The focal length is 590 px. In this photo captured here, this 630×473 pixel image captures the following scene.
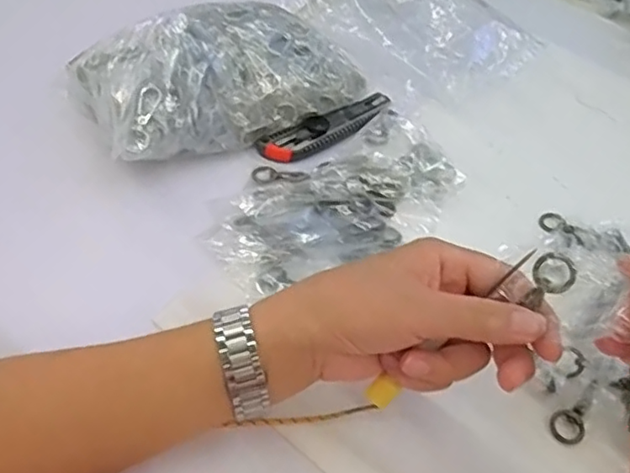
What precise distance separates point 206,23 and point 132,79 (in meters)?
0.09

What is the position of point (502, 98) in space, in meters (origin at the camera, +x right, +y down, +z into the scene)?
(0.196, -0.145, 0.621)

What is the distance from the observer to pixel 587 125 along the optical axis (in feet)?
2.03

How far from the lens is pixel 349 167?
0.53 metres

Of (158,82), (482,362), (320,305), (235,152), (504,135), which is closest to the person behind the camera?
(320,305)

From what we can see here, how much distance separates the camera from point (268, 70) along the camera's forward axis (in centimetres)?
52.4

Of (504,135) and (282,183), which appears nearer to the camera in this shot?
(282,183)

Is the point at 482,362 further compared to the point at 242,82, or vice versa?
the point at 242,82

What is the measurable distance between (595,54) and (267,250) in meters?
0.50

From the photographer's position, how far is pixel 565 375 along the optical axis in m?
0.41

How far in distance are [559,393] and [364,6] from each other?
1.520 ft

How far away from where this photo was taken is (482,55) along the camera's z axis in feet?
2.08

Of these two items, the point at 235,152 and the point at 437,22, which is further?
the point at 437,22

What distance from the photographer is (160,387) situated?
321 mm

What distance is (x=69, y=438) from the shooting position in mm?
306

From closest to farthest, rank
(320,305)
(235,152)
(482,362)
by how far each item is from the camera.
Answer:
1. (320,305)
2. (482,362)
3. (235,152)

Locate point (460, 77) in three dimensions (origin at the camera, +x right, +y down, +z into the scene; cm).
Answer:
(15.2, -16.6, 61.9)

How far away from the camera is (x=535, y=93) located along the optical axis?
631 millimetres

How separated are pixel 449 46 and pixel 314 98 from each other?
0.624ft

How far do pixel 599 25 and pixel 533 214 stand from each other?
14.76 inches

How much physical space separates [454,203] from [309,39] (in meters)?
0.20

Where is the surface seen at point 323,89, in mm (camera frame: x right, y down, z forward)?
(8, -133, 538)

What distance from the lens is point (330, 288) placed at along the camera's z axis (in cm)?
32.2
